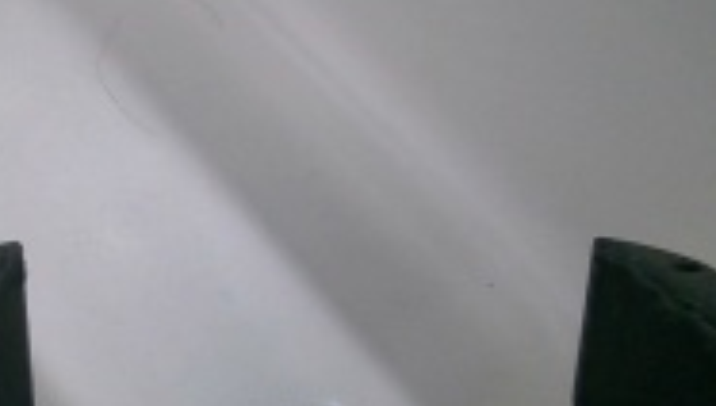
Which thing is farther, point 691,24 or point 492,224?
point 492,224

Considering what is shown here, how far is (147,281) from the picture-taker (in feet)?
0.73

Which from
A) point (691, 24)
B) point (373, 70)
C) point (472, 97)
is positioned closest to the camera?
point (691, 24)

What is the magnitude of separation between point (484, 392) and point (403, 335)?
0.03 metres

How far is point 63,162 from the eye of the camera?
0.23 metres

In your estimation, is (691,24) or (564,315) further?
(564,315)

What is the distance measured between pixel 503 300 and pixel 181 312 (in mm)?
89

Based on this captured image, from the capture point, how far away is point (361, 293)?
23.4 cm

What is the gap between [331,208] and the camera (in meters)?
0.24

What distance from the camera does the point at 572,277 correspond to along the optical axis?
0.759 feet

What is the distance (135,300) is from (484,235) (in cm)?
9.8

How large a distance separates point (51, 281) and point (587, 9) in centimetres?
14.8

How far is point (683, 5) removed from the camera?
166mm

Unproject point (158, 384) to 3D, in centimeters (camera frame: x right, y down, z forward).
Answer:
(-5.3, 4.8, 21.4)

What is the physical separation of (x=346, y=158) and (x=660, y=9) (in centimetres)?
9.9

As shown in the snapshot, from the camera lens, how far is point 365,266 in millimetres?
236

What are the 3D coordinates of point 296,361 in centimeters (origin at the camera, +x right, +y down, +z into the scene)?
(-1.7, 4.3, 22.4)

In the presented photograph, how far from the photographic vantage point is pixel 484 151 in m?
0.23

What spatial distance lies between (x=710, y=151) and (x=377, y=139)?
0.303 feet

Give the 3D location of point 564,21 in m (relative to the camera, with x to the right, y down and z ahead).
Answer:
(0.043, -0.039, 0.189)

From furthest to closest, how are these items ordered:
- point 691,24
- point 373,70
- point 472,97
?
1. point 373,70
2. point 472,97
3. point 691,24

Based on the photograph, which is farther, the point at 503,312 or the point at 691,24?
the point at 503,312

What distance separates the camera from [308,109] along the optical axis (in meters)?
0.25
